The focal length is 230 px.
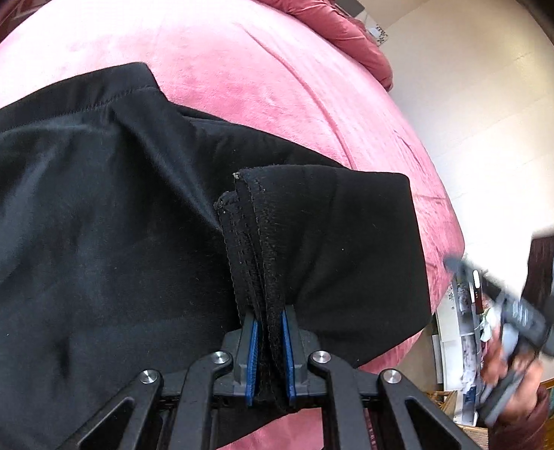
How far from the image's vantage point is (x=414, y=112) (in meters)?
1.58

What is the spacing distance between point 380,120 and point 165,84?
1.973 feet

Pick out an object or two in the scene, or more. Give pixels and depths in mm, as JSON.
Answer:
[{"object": "pink bed cover", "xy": [237, 61], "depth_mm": 255}, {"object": "pants", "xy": [252, 250], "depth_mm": 117}]

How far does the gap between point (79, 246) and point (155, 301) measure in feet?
0.17

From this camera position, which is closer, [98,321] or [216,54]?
[98,321]

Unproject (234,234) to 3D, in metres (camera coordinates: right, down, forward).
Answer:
(-0.022, 0.005, 0.118)

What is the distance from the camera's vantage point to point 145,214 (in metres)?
0.12

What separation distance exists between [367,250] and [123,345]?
0.598ft

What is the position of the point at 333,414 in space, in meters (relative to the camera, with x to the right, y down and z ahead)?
(0.015, 0.048, 0.044)

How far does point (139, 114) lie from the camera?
0.11 m

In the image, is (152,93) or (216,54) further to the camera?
(216,54)

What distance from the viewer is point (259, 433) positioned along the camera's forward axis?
11.5 centimetres

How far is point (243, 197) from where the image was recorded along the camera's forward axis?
120 mm

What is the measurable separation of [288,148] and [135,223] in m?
0.14

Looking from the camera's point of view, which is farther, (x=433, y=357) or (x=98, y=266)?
(x=433, y=357)

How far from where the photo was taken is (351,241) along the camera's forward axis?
173mm

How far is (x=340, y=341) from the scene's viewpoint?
14.9cm

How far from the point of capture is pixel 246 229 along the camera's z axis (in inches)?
4.67
